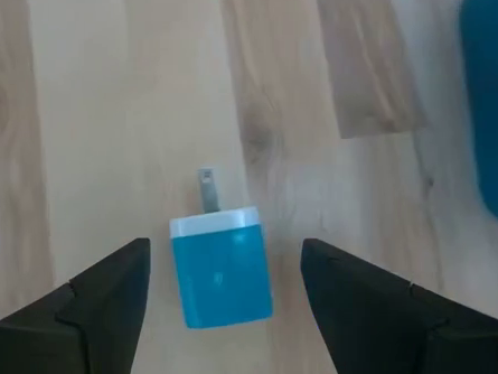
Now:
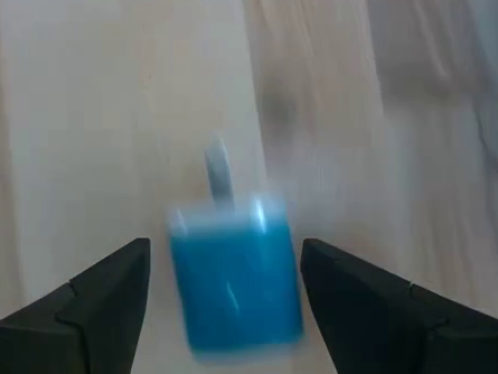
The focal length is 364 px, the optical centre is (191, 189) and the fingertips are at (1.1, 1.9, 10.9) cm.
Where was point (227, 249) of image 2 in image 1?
[214, 244]
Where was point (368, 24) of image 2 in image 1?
[328, 72]
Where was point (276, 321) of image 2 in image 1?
[255, 303]
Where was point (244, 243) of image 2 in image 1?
[229, 242]
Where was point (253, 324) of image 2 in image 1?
[237, 305]
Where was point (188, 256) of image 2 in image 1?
[184, 254]
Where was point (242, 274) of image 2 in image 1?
[228, 267]
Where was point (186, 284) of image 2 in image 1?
[183, 277]
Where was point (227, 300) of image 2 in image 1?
[217, 288]
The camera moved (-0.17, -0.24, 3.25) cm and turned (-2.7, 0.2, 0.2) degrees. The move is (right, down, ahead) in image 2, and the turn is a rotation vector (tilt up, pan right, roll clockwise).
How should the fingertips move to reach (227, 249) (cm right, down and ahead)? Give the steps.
In image 1: (214, 244)
Lens distortion: small
Without the rotation = (214, 244) rotated by (2.7, -0.2, -0.2) degrees = (213, 226)
Parallax in y = 226 - 249 = -23 px
Pixels from centre = 226 - 189 = 37 px
Depth = (focal length * move down - pixels from centre * move ahead) / parallax = (364 * (-0.24) - 37 * 3.25) / (-23) = (-87.36 - 120.25) / (-23) = -207.61 / (-23) = 9.0 cm
Right of the camera = (x - centre x) * depth / focal length = (227 - 191) * 9.0 / 364 = 0.9 cm
Down from the camera = (y - centre y) * depth / focal length = (249 - 189) * 9.0 / 364 = 1.5 cm
Offset = (right, down, depth) - fingertips = (0.9, 1.5, 9.0) - (1.1, 1.9, 10.9) = (-0.2, -0.4, -1.9) cm
Would the fingertips close on that exact spot? maybe
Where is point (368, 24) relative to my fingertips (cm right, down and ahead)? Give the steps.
In image 1: (328, 72)
Lens distortion: small
Without the rotation = (328, 72) rotated by (2.7, -0.2, -0.2) degrees = (328, 52)
Parallax in x = 328 - 368 = -40 px
Pixels from centre = 328 - 191 = 137 px
Depth = (focal length * move right - pixels from centre * move ahead) / parallax = (364 * (-0.17) - 137 * 3.25) / (-40) = (-61.88 - 445.25) / (-40) = -507.13 / (-40) = 12.7 cm
Right of the camera = (x - centre x) * depth / focal length = (368 - 191) * 12.7 / 364 = 6.2 cm
Down from the camera = (y - centre y) * depth / focal length = (24 - 189) * 12.7 / 364 = -5.8 cm
Offset = (right, down, depth) - fingertips = (6.2, -5.8, 12.7) - (1.1, 1.9, 10.9) = (5.1, -7.7, 1.8) cm
Would the fingertips close on that exact spot? no
